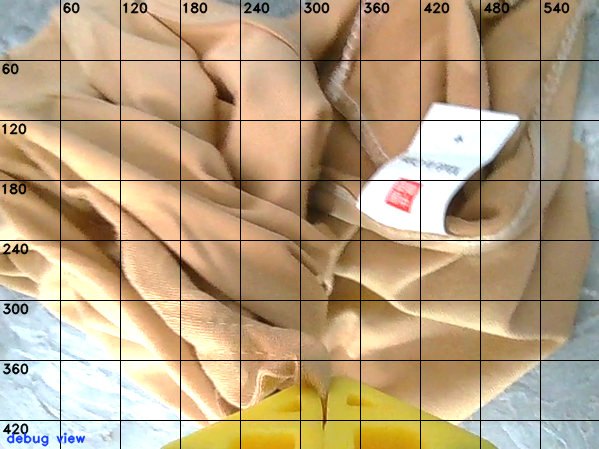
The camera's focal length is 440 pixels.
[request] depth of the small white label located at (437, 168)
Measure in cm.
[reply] 10.3 centimetres
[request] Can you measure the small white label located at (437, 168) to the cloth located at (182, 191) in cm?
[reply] 6.2 centimetres
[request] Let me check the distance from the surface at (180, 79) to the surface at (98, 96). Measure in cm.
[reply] 3.1 centimetres
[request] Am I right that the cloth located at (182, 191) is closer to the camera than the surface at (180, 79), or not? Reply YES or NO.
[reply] YES
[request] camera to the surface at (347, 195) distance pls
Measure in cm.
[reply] 12.3 centimetres
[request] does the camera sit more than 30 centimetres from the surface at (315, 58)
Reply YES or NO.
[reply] NO
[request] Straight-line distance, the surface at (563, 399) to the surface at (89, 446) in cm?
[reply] 23.6 centimetres
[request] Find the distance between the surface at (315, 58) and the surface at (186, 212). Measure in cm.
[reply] 6.6 centimetres
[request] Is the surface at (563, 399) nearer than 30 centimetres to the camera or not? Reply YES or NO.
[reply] YES
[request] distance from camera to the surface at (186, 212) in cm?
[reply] 10.9 centimetres
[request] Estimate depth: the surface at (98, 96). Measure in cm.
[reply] 14.8 centimetres
